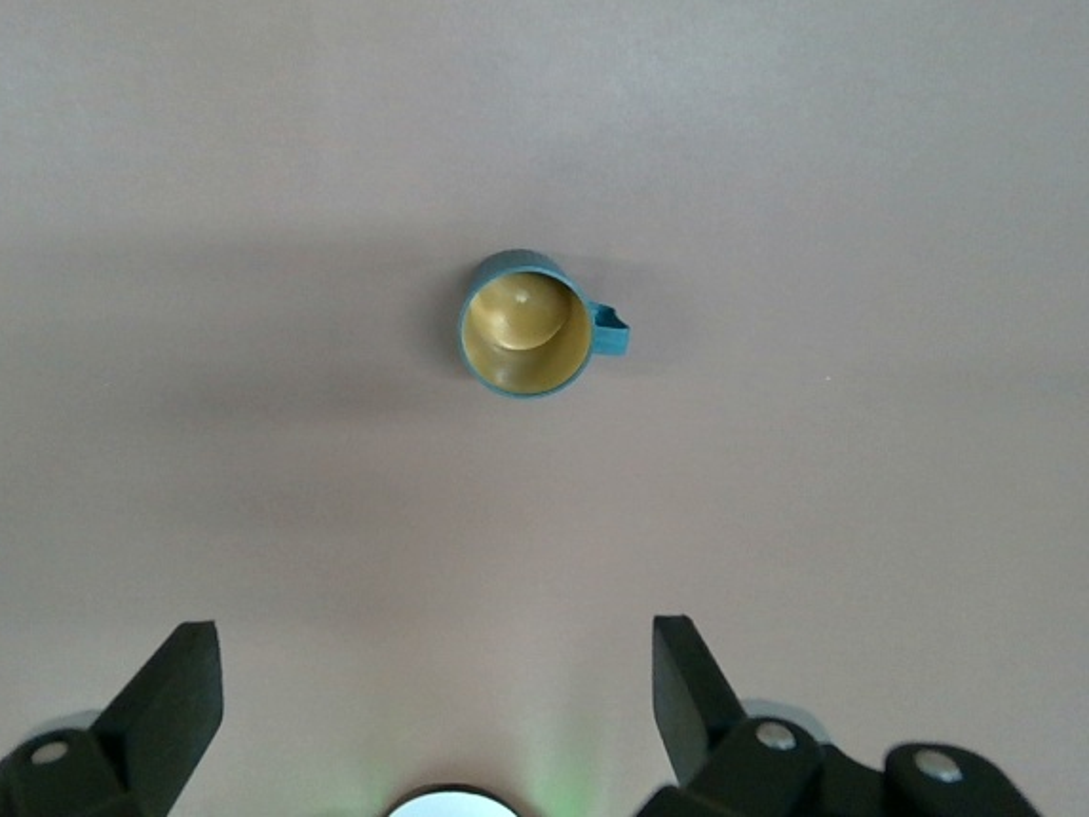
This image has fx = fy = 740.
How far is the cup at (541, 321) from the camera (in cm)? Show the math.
Real size ≈ 9.5 cm
Opposite edges: (490, 386), (573, 282)
Apparent size = √((573 - 490)² + (386 - 282)²) = 133 px
Depth = focal length · real size / apparent size = 740 · 9.5 / 133 = 52.9 cm
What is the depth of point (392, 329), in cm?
53.6
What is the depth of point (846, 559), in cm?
58.5
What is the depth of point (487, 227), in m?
0.513
